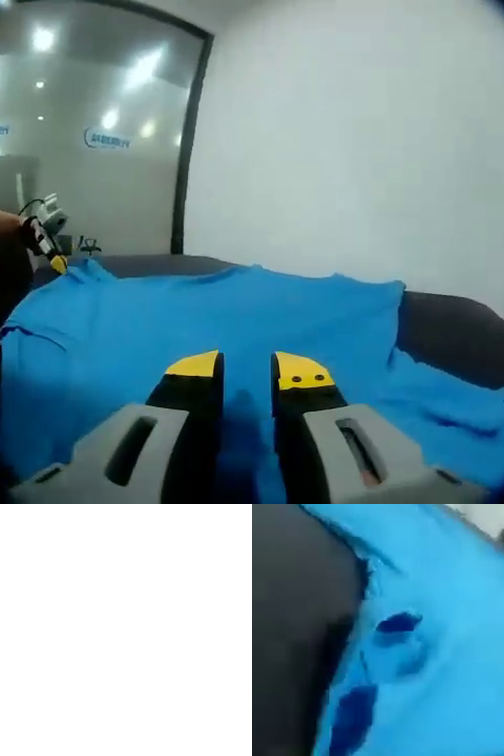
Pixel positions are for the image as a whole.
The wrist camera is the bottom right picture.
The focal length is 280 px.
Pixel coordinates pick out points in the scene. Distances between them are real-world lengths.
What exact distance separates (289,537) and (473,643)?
0.647 ft

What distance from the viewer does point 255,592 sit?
176 millimetres

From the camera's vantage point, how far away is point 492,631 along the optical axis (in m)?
0.27

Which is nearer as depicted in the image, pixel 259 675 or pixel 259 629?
pixel 259 675

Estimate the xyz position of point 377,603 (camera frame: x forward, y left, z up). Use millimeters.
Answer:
(217, 0, 21)

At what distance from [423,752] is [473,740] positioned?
4.2 centimetres

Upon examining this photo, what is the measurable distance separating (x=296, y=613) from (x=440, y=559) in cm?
23.6

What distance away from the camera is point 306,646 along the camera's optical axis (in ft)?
0.53

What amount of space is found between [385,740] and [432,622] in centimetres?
12.1

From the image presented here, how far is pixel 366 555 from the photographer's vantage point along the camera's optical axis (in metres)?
0.27

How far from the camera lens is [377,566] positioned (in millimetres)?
260

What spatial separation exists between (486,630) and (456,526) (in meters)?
0.37

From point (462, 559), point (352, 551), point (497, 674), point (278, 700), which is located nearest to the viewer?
point (278, 700)

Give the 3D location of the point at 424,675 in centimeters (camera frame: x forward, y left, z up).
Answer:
(18.1, -3.1, -2.9)

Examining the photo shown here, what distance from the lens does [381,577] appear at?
0.25 meters

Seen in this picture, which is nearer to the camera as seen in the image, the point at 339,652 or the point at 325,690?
the point at 325,690

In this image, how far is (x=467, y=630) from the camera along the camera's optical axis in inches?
9.59

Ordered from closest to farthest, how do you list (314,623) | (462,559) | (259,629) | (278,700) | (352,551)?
(278,700) < (259,629) < (314,623) < (352,551) < (462,559)

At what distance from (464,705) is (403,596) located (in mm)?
107

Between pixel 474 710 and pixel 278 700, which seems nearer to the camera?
pixel 278 700

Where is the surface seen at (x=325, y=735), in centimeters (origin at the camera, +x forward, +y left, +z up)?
(12.3, 2.4, -5.0)

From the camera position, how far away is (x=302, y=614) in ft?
0.59

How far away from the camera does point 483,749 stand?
0.16 metres
